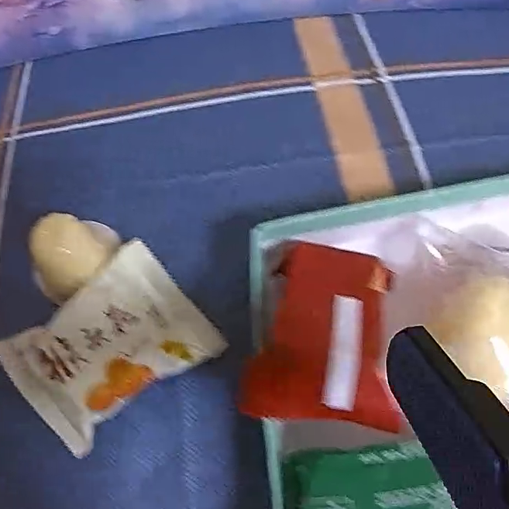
Prompt: Cropping slivers off the image's upper edge, which object is lost sooner, the red packet near (321, 351) or the pale jelly cup?
Response: the pale jelly cup

Prompt: For an arm entering from the right edge of the camera's view, which of the pale jelly cup or the red packet near (321, 351) is first in line?
Response: the red packet

Prompt: Moving rightward in the image from the red packet near (321, 351), is the gripper heading away from or toward the pale jelly cup?
Response: away from

Prompt: If the robot shifts sideways to the camera's left, does it go toward or away from the teal-rimmed box near (472, 196)?
Response: away from

Prompt: In a horizontally flipped print of this photo, which half, left or right, should you tell a friend to check for the part of the teal-rimmed box near (472, 196)?
Response: left

Prompt: In the OpenGL convention, where the camera looks down the negative z axis, which object has a z value nearer to zero, the pale jelly cup or the green packet near (372, 502)?
Response: the green packet

